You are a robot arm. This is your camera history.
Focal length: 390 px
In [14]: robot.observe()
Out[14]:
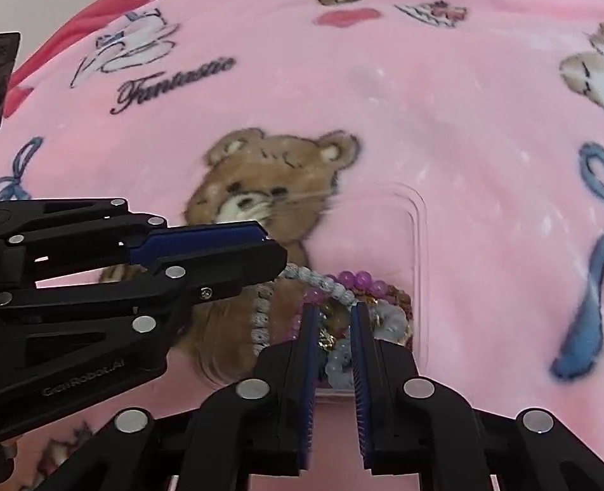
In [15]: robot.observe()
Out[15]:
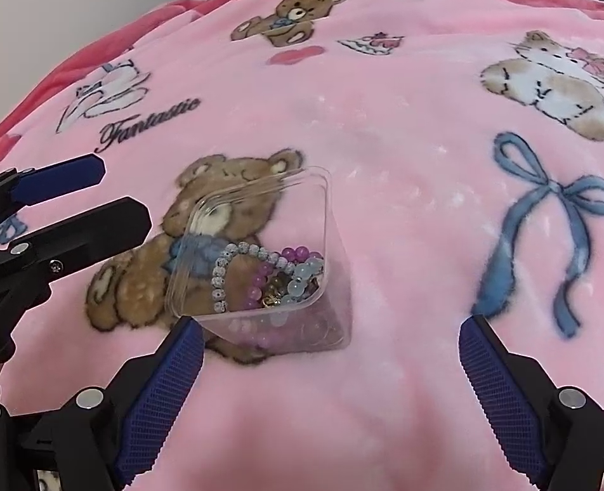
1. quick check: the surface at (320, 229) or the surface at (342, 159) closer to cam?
The surface at (320, 229)
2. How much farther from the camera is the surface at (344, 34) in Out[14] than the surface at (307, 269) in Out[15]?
14.8 centimeters
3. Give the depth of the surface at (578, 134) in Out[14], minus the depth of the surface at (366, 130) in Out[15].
-11.8 centimeters
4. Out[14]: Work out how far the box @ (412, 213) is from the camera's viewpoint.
25.0 centimeters
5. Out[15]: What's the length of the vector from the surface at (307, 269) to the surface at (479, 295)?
11.3 centimeters
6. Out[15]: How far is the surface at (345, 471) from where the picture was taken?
18.4 centimeters
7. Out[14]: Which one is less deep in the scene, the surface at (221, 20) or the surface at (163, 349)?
The surface at (163, 349)
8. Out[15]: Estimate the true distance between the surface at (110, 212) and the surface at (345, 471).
17.1 centimeters
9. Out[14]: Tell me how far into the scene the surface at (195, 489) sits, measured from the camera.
5.5 centimeters
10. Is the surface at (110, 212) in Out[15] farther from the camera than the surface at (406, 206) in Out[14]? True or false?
False
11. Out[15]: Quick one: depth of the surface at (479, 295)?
22.6 centimeters
